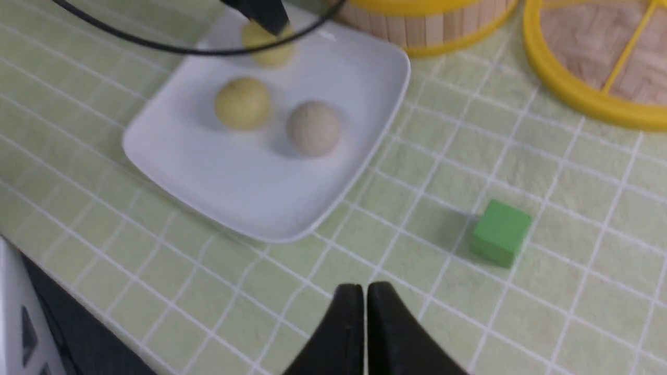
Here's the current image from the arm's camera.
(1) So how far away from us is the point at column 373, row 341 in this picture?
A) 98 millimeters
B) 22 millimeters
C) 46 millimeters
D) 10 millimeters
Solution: A
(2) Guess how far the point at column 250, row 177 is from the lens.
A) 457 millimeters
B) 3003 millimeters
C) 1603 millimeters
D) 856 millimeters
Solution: A
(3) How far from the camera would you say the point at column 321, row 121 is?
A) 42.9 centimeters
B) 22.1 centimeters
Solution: A
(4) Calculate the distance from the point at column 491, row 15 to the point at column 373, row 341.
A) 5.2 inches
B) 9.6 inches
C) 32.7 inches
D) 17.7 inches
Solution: D
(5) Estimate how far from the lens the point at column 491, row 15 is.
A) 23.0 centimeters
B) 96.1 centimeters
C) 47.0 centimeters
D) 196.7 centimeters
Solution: C
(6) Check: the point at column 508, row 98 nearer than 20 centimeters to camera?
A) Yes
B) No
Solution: B
